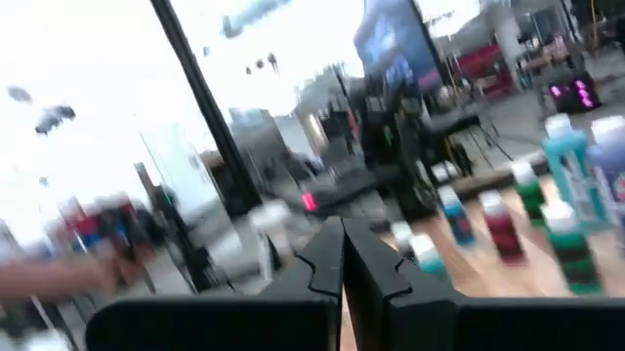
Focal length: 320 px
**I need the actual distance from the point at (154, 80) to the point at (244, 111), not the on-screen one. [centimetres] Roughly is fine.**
121

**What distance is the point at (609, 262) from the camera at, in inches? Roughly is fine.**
15

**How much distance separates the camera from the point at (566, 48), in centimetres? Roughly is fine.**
446

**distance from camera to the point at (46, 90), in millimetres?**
3176

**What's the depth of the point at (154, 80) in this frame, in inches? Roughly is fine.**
144

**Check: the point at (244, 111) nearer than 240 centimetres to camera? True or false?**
False

